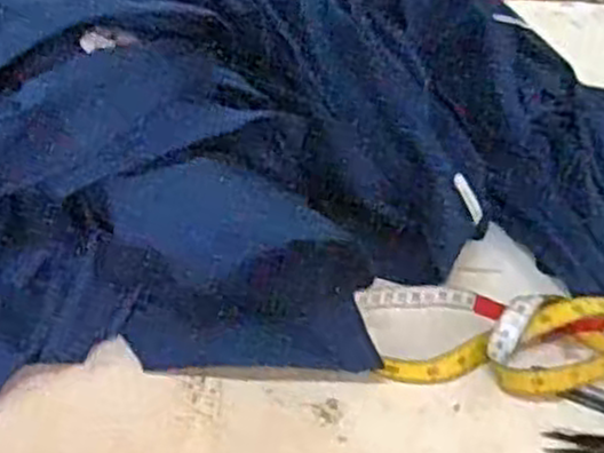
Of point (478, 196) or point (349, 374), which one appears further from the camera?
point (478, 196)

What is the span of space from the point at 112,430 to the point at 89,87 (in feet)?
0.77

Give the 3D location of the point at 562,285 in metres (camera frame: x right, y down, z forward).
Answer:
(0.195, 0.043, 0.682)

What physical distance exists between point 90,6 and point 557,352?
1.425ft

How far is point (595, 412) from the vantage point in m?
0.56

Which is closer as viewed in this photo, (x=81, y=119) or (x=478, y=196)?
(x=81, y=119)

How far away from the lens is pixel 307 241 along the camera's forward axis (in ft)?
1.93

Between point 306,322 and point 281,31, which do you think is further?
point 281,31

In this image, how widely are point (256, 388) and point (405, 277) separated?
0.15 metres

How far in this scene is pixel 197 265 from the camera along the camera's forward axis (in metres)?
0.58

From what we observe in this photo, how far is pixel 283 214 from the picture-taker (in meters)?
0.59

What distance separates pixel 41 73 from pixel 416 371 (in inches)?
12.94

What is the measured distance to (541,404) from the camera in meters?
0.56

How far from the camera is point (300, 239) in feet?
1.93

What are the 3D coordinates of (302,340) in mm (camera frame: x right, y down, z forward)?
(-1, 75, 580)

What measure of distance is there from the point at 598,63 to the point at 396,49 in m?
0.41

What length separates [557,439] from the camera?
54.5cm

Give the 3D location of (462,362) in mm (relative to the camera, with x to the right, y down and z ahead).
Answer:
(103, 88, 585)

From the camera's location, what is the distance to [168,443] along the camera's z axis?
51.4 cm

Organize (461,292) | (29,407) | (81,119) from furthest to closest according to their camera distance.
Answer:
(461,292)
(81,119)
(29,407)

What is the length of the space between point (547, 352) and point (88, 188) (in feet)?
1.08

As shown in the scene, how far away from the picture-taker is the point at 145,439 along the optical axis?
0.51 meters

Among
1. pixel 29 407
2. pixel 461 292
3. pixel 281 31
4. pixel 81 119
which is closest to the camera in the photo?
pixel 29 407
